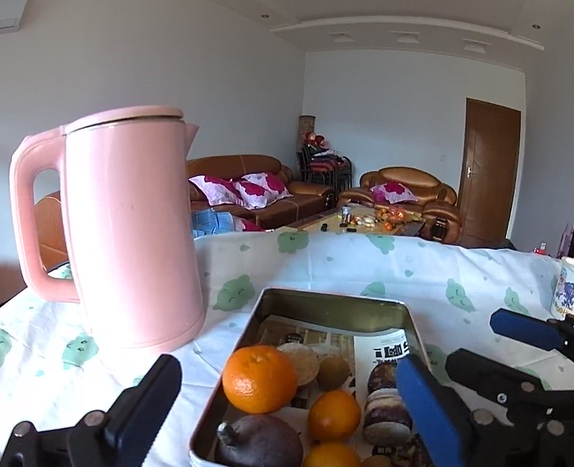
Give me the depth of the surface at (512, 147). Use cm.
316.2 centimetres
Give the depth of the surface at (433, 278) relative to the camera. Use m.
0.389 metres
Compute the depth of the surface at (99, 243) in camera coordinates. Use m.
0.210 metres
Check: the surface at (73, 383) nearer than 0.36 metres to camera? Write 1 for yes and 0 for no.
1
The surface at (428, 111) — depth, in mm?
3663 millimetres
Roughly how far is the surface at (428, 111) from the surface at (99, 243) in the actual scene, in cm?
451.4 centimetres
